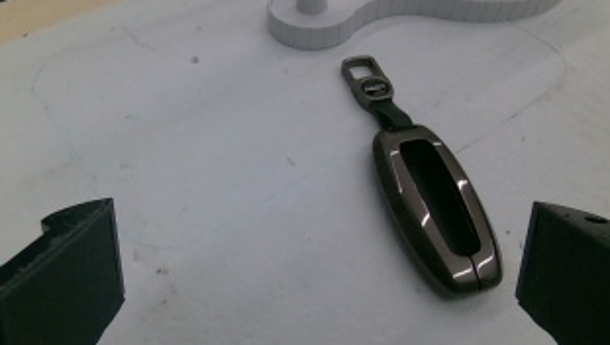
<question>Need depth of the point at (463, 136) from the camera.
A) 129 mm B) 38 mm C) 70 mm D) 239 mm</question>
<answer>D</answer>
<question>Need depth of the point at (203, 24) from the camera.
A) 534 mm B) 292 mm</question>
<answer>B</answer>
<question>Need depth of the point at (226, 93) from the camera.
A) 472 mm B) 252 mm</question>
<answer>B</answer>
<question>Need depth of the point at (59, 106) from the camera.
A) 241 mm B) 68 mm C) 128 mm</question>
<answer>A</answer>
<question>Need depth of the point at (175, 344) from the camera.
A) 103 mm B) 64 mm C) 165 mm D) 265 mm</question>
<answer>C</answer>
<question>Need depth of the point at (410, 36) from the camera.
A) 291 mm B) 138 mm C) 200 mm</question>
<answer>A</answer>
